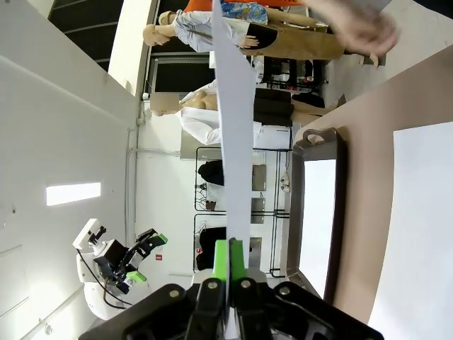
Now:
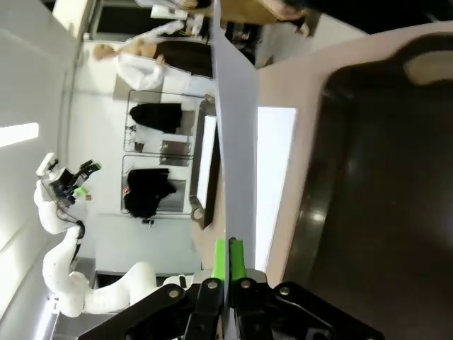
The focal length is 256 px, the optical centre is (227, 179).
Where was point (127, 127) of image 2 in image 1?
[196, 186]
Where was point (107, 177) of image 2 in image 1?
[179, 236]
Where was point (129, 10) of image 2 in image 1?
[185, 65]
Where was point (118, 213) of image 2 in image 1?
[190, 273]
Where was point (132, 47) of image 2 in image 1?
[194, 99]
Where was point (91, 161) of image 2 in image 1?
[153, 231]
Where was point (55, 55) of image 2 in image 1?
[115, 114]
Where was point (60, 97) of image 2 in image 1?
[124, 156]
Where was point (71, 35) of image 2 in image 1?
[129, 94]
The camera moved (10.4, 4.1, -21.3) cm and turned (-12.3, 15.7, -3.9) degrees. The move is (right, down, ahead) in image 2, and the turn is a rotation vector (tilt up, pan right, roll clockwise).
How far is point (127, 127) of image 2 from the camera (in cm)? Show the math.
Same point in image 1: (196, 186)
Lens distortion: too large to triangulate
Depth ~ 436.3 cm
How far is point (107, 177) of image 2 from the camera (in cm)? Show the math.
Same point in image 1: (179, 236)
Lens distortion: too large to triangulate
Depth ~ 455.1 cm
